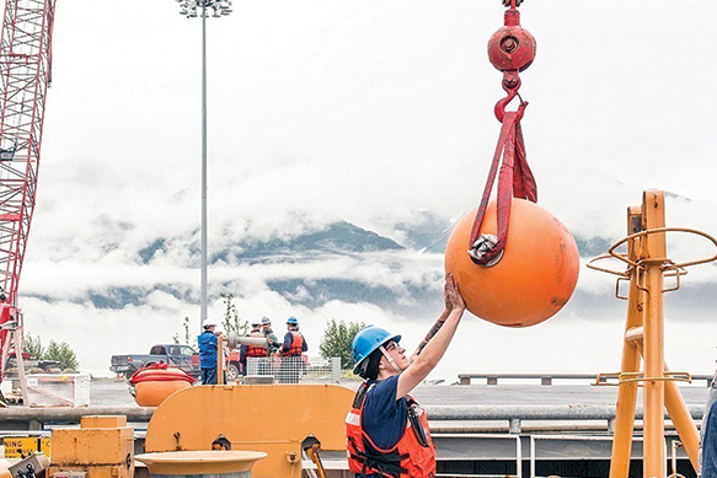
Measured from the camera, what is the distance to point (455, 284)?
5.59 metres

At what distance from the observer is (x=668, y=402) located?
25.4 feet

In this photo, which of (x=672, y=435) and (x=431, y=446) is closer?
(x=431, y=446)

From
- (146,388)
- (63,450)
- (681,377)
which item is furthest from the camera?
(146,388)

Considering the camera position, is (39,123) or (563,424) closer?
(563,424)

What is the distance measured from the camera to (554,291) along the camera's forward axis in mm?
5575

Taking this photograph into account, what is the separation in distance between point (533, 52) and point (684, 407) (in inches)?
127

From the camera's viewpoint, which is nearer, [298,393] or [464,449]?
[298,393]

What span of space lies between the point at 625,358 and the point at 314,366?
21.5ft

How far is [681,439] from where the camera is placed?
7.89m

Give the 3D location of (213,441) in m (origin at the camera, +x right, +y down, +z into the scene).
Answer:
(-1.30, 1.82, 9.66)

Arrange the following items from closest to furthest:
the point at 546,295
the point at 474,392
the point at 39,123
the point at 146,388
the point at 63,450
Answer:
the point at 546,295
the point at 63,450
the point at 146,388
the point at 474,392
the point at 39,123

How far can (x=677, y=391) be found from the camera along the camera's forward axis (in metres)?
7.72

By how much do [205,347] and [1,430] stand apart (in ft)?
19.5

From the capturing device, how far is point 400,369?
18.8ft

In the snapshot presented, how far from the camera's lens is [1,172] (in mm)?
53306

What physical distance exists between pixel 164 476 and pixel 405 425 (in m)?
2.96

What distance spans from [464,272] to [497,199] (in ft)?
1.43

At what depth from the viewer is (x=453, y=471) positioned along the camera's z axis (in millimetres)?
15229

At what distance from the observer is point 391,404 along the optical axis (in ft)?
18.3

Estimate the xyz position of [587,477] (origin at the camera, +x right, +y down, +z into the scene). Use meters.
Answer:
(3.32, 3.45, 15.48)

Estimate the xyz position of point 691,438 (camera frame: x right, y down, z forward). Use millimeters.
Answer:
(2416, 1442, 7747)

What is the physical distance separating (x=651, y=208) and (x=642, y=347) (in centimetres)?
102
